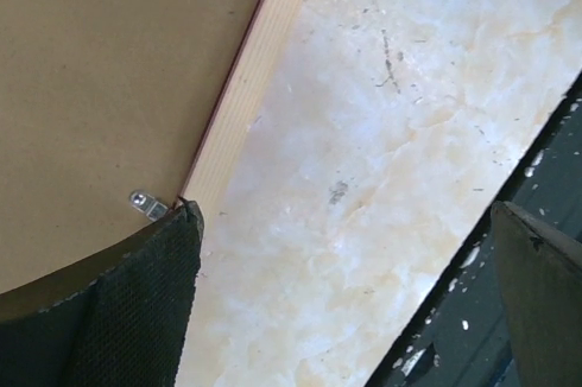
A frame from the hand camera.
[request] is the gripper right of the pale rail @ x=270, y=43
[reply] yes
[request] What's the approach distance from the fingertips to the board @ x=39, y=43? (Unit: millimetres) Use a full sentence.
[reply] The forward offset of the board @ x=39, y=43 from the gripper's fingertips along the tool axis is 81 mm.
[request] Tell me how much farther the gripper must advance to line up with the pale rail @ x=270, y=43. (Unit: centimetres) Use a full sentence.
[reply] The along-axis distance from the fingertips to the pale rail @ x=270, y=43 works out to 10.5 cm.
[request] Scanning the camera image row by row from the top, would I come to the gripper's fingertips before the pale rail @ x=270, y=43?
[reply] No.
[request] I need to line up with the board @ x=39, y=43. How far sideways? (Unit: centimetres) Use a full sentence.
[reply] Compared with the fingertips, the board @ x=39, y=43 sits off to the side by 12.3 cm left.
